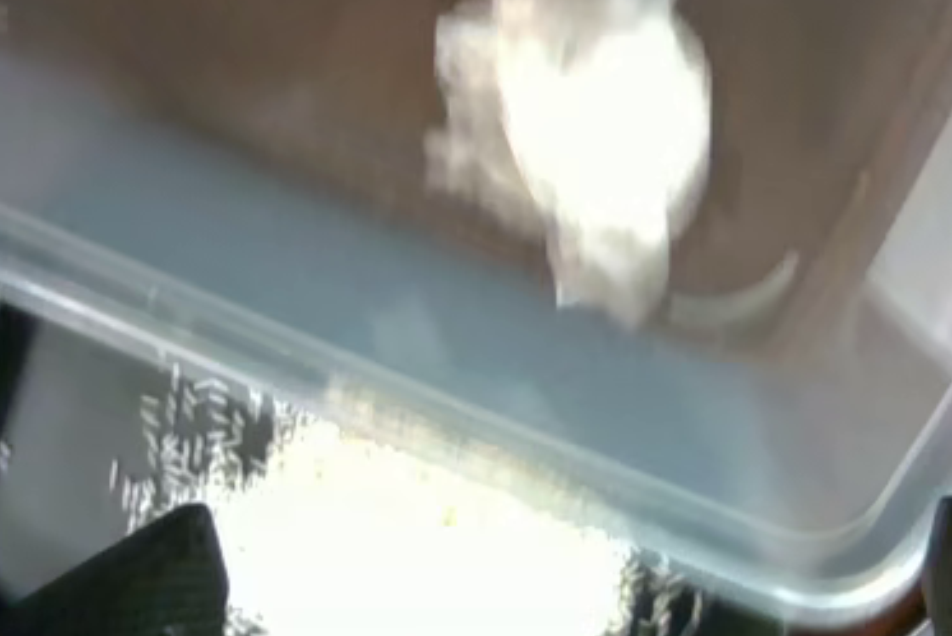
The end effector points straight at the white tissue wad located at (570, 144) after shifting 0.1 inches left and 0.0 inches up.
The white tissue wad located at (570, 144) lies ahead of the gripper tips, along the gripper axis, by 5.5 inches.
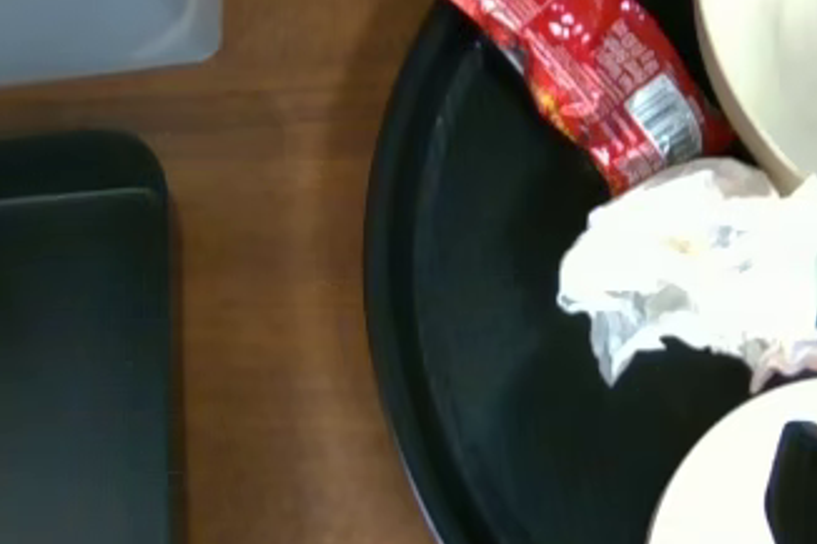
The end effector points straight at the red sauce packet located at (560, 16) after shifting 2.4 inches right and 0.1 inches up.
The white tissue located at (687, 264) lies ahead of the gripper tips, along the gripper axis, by 5.5 inches.
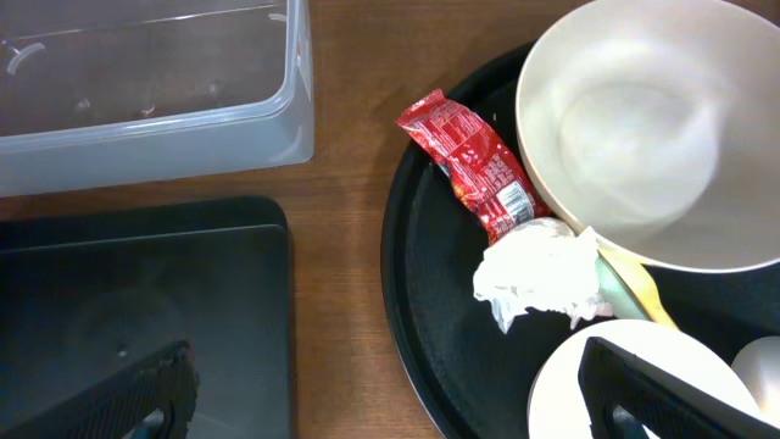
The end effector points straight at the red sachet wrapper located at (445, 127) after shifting 1.5 inches right and 0.3 inches up.
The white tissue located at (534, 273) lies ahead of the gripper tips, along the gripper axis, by 5.4 inches.
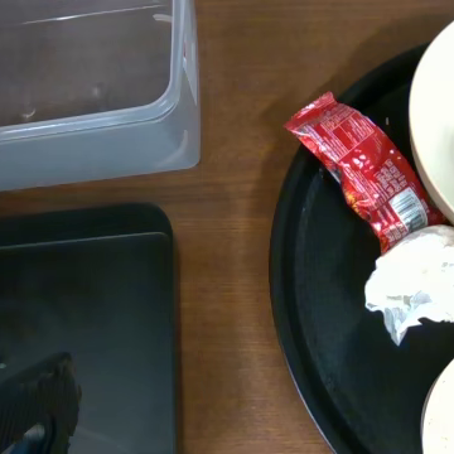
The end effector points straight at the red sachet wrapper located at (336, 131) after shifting 1.5 inches right and 0.3 inches up.
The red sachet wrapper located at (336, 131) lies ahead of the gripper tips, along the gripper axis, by 8.1 inches.
